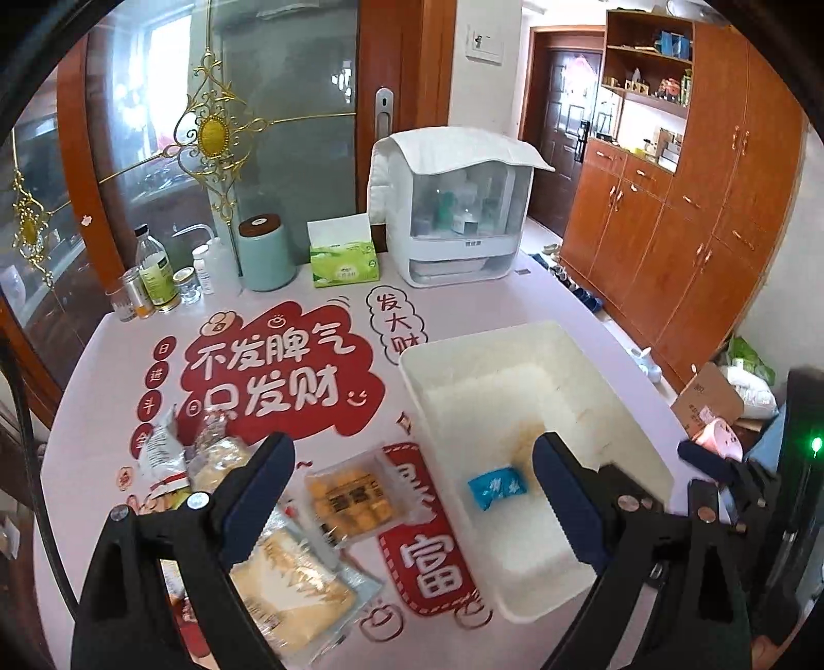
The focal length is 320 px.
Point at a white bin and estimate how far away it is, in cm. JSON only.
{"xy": [619, 410], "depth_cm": 32.1}
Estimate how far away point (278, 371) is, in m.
0.44
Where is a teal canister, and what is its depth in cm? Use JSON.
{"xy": [265, 252], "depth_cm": 52.7}
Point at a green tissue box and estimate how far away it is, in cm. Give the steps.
Location: (343, 257)
Edges: (310, 255), (374, 246)
Size in the image = sqrt((374 - 310)^2 + (255 - 246)^2) = 65 px
Real size: about 12.3 cm
Depth = focal length * real size / size in the image = 320 * 12.3 / 65 = 60.6 cm
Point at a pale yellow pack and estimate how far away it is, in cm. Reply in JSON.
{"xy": [288, 582], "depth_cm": 21.8}
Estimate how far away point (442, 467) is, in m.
0.27
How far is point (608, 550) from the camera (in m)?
0.06
